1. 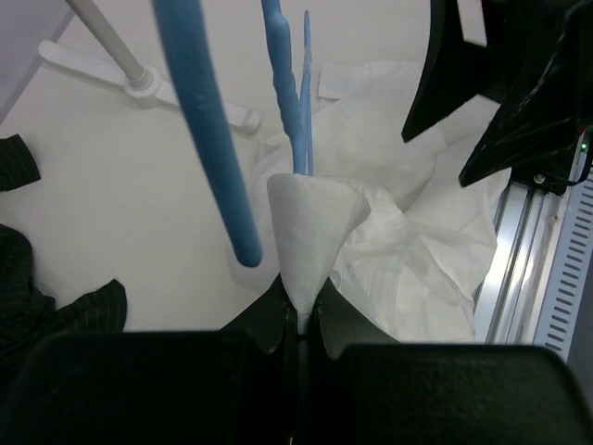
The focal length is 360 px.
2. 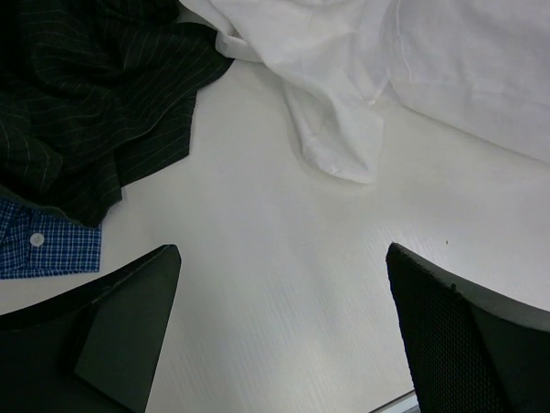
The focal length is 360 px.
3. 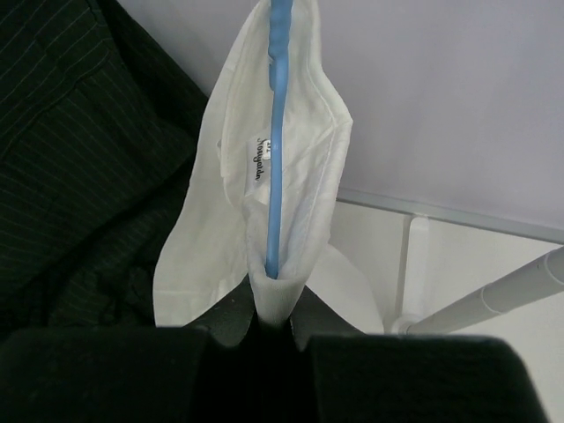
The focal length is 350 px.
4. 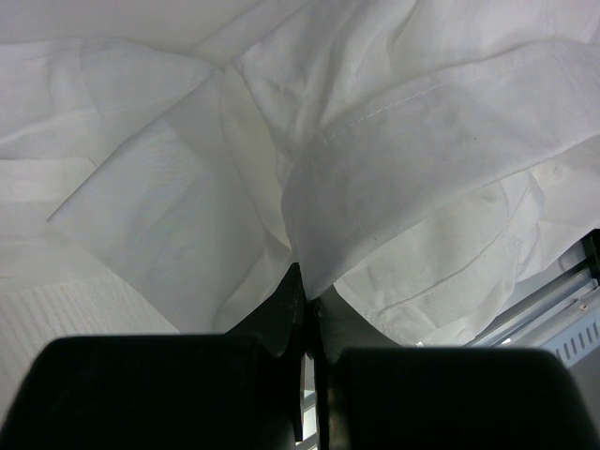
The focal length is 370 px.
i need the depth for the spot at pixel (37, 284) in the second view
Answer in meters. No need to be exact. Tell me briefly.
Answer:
0.34 metres, roughly.
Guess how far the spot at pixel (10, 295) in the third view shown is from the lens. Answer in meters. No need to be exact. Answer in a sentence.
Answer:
It's about 0.40 metres away.
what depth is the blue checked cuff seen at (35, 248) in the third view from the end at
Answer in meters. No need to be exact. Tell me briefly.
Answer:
About 0.34 metres.
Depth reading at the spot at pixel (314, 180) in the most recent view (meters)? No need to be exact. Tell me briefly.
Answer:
0.11 metres or so.
